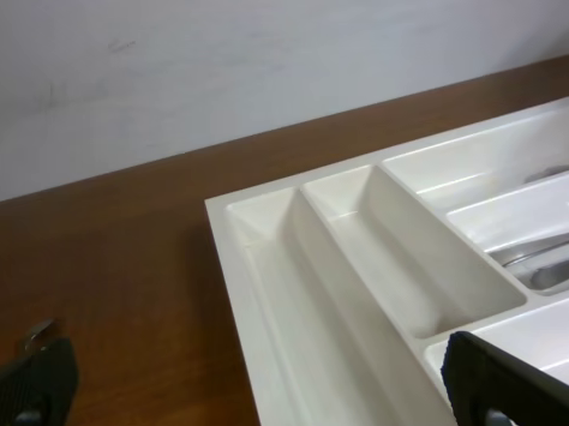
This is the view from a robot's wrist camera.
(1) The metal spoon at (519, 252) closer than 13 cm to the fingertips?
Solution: no
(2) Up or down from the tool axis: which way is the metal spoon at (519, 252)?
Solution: down
